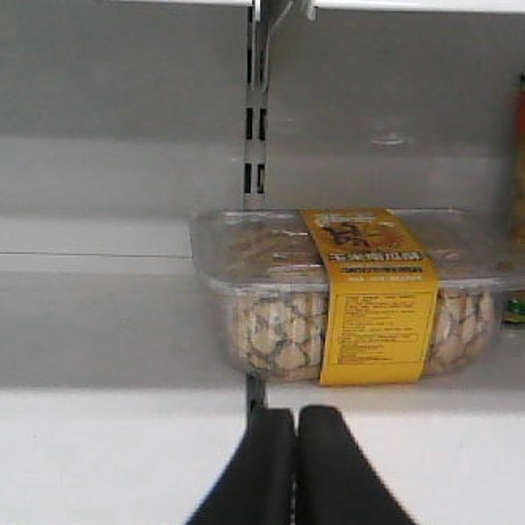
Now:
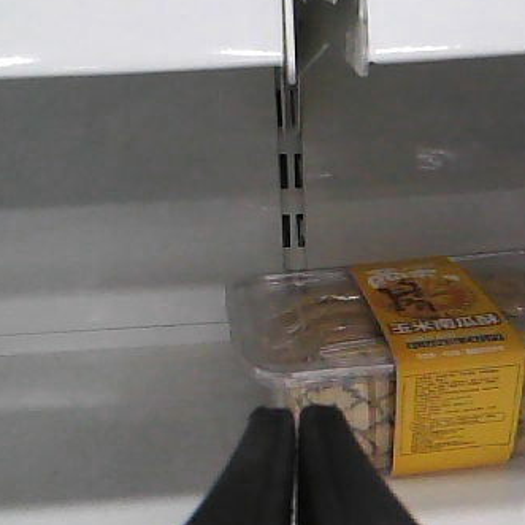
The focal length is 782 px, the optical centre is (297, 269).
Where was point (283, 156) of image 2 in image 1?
[249, 109]
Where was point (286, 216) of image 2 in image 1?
[248, 165]
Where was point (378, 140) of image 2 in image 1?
[335, 102]
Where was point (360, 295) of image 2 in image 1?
[307, 232]
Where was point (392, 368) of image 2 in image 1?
[327, 287]
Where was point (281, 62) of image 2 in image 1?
[249, 4]
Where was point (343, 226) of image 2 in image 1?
[298, 177]
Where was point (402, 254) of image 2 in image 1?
[348, 207]
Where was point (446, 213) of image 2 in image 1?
[390, 173]
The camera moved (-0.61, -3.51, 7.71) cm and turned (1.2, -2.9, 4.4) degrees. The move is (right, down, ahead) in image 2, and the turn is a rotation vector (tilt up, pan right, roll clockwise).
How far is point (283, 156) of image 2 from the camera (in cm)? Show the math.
In image 1: (249, 109)
Lens distortion: small
Without the rotation = (249, 109) rotated by (-1.2, 2.9, -4.4) degrees = (277, 129)
Shift in y = 129 − 156 = -27 px
Pixels from centre = 129 − 269 = -140 px
Depth = (focal length × move down − pixels from centre × move ahead) ÷ shift = (782 × (-3.51) − (-140) × 7.71) ÷ (-27) = (-2744.82 − (-1079.4)) ÷ (-27) = -1665.42 ÷ (-27) = 61.7 cm
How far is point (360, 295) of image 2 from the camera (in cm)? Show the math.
In image 1: (307, 232)
Lens distortion: small
Without the rotation = (307, 232) rotated by (-1.2, 2.9, -4.4) degrees = (344, 246)
Shift in y = 246 − 295 = -49 px
Pixels from centre = 246 − 269 = -23 px
Depth = (focal length × move down − pixels from centre × move ahead) ÷ shift = (782 × (-3.51) − (-23) × 7.71) ÷ (-49) = (-2744.82 − (-177.33)) ÷ (-49) = -2567.49 ÷ (-49) = 52.4 cm
